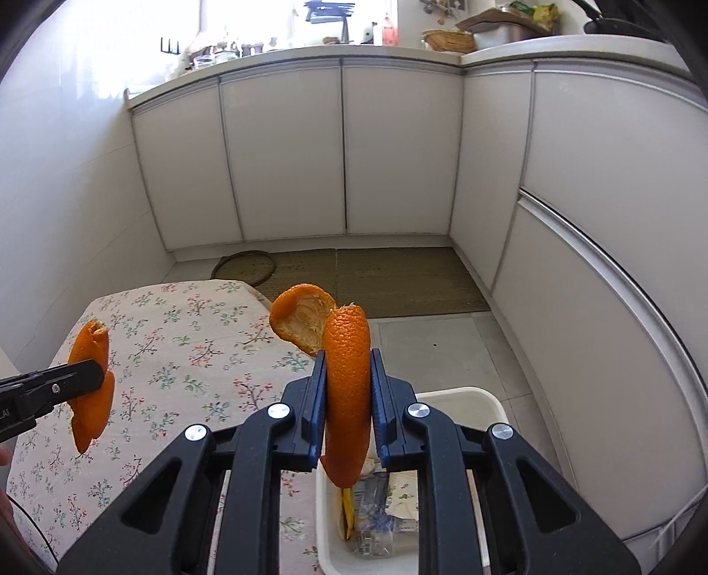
further back: the surface at (194,257) or the surface at (259,486): The surface at (194,257)
lens-to-surface at (359,409) distance: 3.8 in
the surface at (561,429) distance from the surface at (259,486): 23.2 in
viewer distance to the surface at (227,116): 27.5 in
